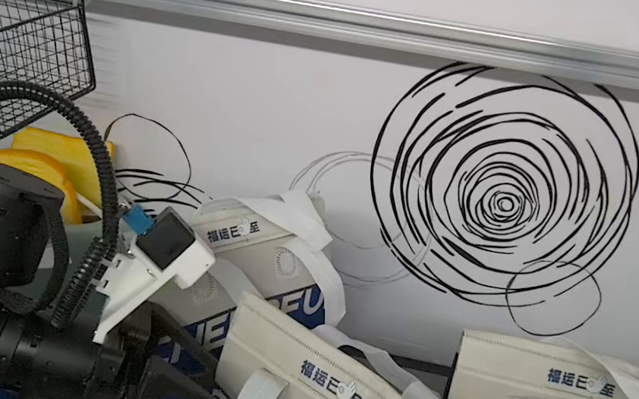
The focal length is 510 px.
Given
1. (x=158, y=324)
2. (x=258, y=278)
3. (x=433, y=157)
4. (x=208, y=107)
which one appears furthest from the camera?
(x=208, y=107)

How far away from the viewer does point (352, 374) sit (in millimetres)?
345

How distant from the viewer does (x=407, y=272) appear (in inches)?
27.36

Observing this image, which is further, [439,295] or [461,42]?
[439,295]

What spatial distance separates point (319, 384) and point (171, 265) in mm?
128

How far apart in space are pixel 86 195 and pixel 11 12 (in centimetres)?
20.5

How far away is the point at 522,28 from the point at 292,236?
0.309m

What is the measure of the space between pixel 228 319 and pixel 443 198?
30.6 centimetres

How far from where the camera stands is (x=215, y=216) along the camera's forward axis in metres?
0.488

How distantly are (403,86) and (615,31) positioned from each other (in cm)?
22.3

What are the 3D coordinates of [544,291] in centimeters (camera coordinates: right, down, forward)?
(30.4, 11.6, 65.1)

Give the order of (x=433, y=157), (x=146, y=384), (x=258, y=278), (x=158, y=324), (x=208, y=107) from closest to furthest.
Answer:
(x=146, y=384) → (x=158, y=324) → (x=258, y=278) → (x=433, y=157) → (x=208, y=107)

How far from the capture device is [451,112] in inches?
23.30

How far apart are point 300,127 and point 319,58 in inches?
3.34

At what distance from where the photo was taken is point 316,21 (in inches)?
21.64

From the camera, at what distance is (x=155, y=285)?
35.8cm

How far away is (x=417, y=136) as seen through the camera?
615mm

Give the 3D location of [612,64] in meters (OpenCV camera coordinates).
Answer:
(0.290, -0.123, 0.490)

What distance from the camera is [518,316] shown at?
2.216ft

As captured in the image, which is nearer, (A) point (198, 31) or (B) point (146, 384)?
(B) point (146, 384)

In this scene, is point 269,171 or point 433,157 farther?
point 269,171

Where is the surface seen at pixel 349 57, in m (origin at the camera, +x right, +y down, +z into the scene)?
(0.037, -0.148, 0.597)

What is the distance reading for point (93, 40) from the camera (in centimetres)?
67.2
